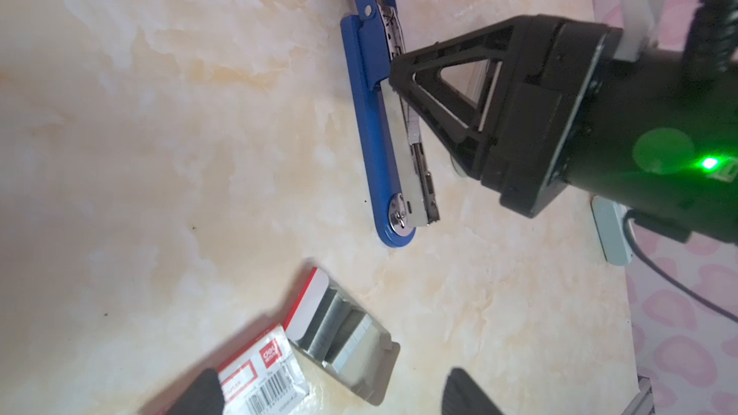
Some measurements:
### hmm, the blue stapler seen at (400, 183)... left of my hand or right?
Right.

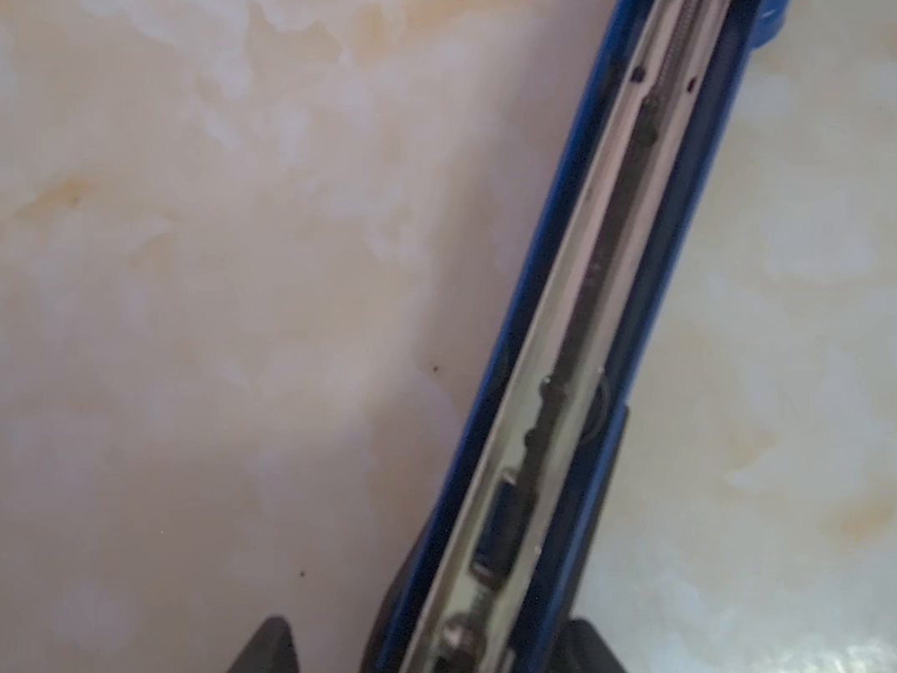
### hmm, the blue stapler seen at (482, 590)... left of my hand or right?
Right.

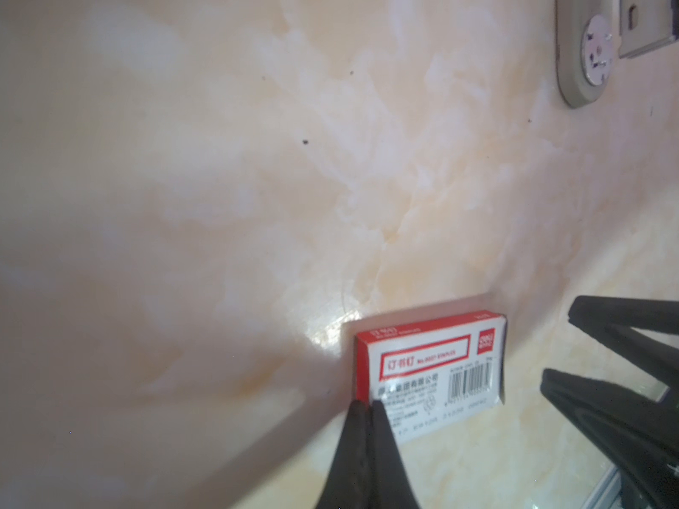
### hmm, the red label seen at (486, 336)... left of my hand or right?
Right.

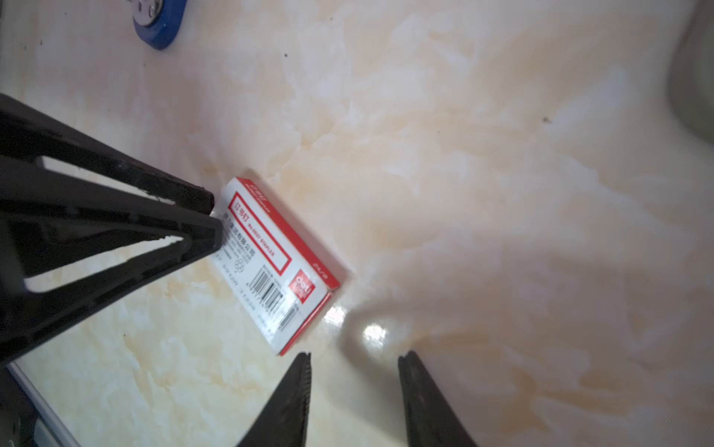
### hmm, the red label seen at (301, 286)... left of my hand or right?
Left.

